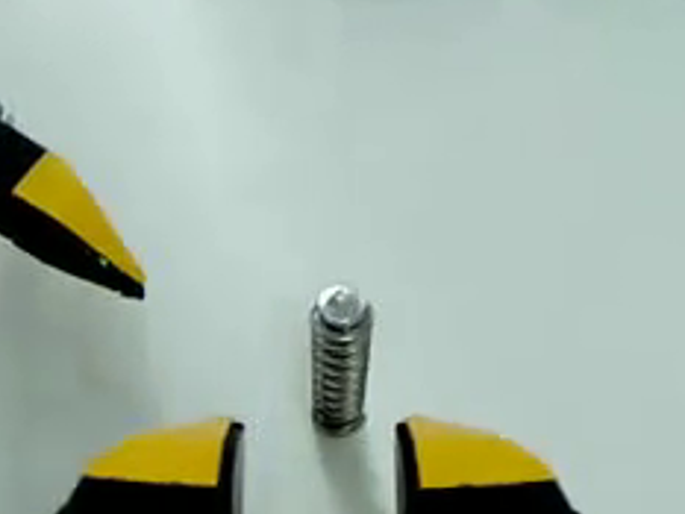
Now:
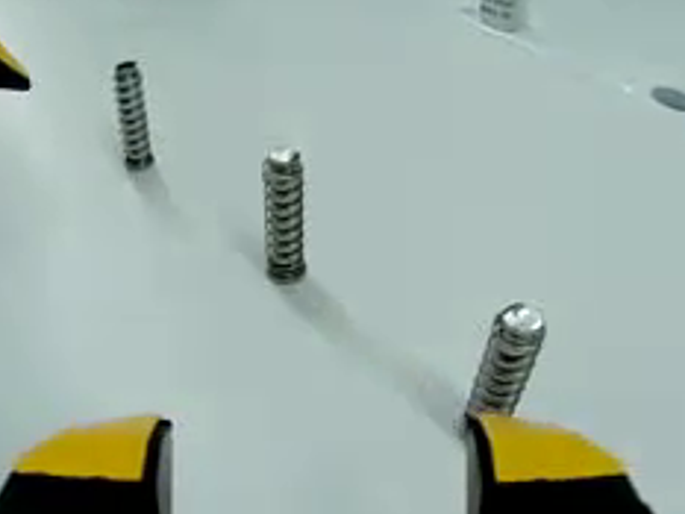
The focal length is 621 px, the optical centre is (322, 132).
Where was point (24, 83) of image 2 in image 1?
[125, 290]
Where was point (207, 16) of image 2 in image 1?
[445, 57]
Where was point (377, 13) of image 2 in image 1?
[683, 92]
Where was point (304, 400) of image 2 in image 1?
out of view
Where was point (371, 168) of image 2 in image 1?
out of view
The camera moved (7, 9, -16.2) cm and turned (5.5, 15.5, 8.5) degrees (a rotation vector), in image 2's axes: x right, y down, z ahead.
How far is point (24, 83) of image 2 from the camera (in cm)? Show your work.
In image 1: (125, 290)
Lens distortion: too large to triangulate
Estimated depth ≈ 29.1 cm
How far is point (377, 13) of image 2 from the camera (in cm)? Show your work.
In image 1: (683, 92)
Lens distortion: too large to triangulate
Estimated depth ≈ 53.8 cm
